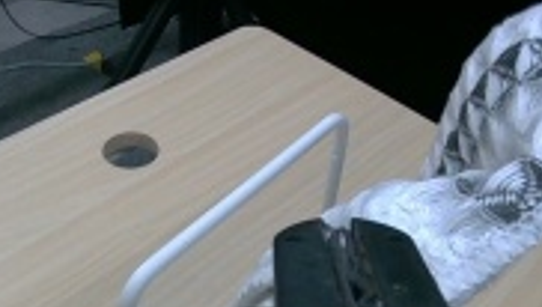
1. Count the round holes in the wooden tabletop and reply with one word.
One
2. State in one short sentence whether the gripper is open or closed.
The gripper is closed or very nearly closed.
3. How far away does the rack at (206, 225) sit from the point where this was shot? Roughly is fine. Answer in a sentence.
Its depth is about 0.26 metres.
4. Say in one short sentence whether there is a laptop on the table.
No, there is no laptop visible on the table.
